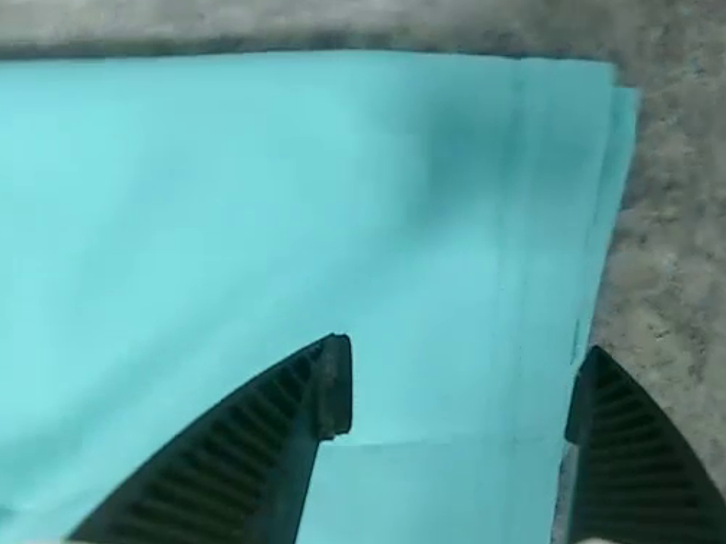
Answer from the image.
### From where this photo was taken, how far away is the point at x=94, y=537, in centimeters?
8

### What's the z-distance of the point at x=70, y=58 from the camera, in centimeters?
14

### What's the distance to the point at x=270, y=492 from the camera position, in centimeters?
9

### What's the camera depth reading for the point at x=679, y=140, in centimeters?
14

### Checking: how far is the point at x=449, y=33 from my camera right now, in centimeters?
13

### Depth estimate for the point at x=576, y=146, please. Use centimeters.
14

